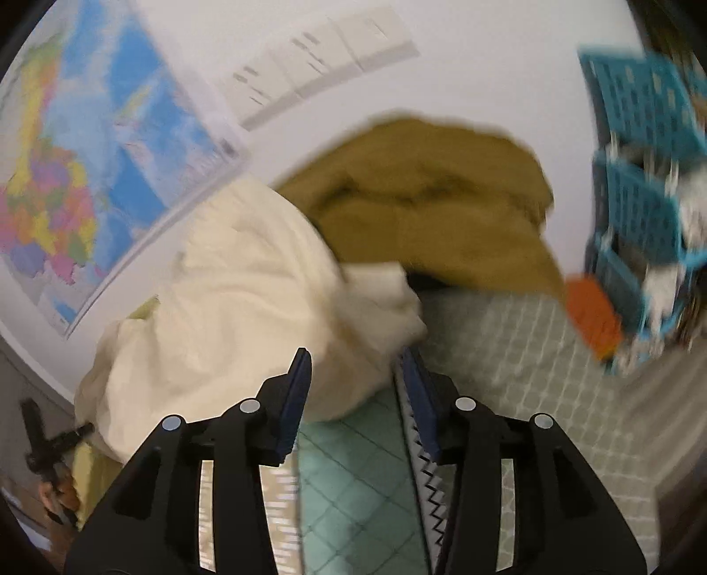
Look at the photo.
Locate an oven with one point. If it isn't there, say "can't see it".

can't see it

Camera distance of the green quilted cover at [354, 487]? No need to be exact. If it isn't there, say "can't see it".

about 5 inches

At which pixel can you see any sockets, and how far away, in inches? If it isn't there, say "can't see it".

[318, 58], 8 inches

